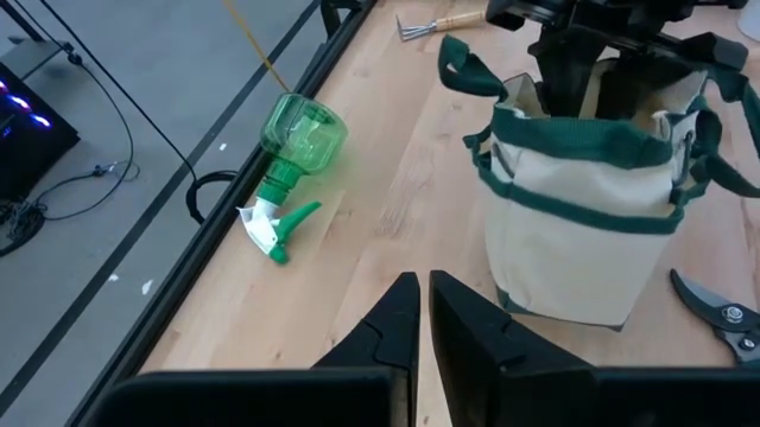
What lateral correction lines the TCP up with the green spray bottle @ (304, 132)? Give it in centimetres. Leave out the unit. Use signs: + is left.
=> 9.5
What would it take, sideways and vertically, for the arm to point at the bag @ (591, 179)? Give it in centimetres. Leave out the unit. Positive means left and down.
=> (-9.1, -0.9)
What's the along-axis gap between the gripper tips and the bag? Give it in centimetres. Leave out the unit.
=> 8.5
